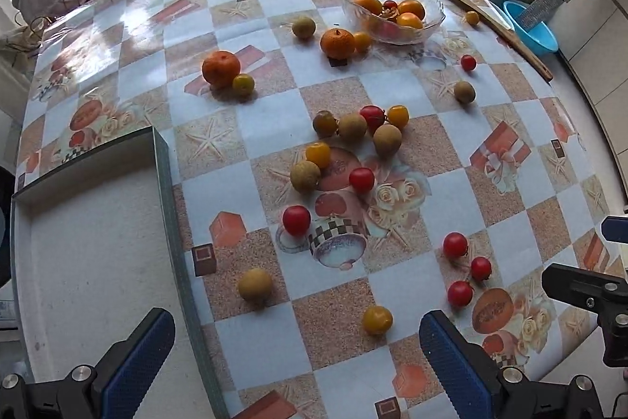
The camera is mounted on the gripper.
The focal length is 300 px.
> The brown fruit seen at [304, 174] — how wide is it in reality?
26 millimeters
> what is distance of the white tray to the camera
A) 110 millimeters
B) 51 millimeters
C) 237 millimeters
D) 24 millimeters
C
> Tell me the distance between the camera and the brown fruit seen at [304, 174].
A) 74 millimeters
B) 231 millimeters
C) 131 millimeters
B
